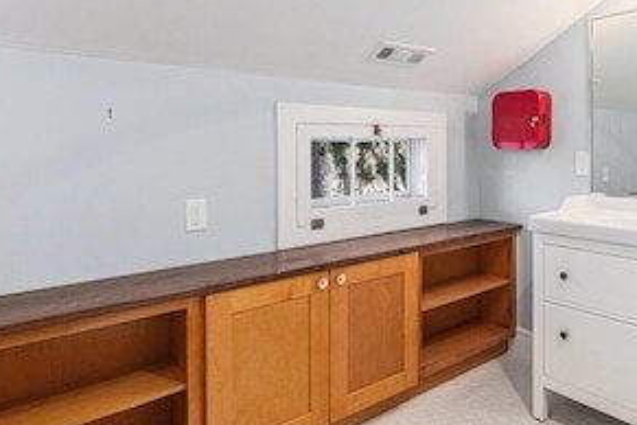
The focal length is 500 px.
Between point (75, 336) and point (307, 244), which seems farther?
point (307, 244)

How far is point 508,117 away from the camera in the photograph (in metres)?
2.53

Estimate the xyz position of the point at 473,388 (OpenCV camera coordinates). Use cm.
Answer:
(79, 85, 241)

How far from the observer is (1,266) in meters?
1.86

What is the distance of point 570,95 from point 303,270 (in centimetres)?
166

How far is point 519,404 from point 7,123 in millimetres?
2244

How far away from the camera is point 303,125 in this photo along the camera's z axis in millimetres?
2333

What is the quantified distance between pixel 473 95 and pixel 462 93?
0.10m

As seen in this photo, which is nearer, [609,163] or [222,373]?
[222,373]

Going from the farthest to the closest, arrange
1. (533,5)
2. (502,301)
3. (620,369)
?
(502,301), (533,5), (620,369)

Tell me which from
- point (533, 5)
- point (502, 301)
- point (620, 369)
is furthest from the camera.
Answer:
point (502, 301)

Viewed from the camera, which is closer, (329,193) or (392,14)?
(392,14)

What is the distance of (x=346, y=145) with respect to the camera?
2528 millimetres

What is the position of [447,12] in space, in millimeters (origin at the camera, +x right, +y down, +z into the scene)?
(578, -883, 2038)

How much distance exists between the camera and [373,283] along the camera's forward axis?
2.19m

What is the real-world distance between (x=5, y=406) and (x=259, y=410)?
747mm

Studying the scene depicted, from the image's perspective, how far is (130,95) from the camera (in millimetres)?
1982

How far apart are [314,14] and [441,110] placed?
43.8 inches

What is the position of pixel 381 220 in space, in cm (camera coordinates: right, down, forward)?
(37, 3, 261)

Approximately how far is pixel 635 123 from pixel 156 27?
2.09 m

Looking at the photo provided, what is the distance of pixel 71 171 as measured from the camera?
1.91 m

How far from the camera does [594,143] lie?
2.30 meters

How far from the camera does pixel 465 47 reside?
7.61ft
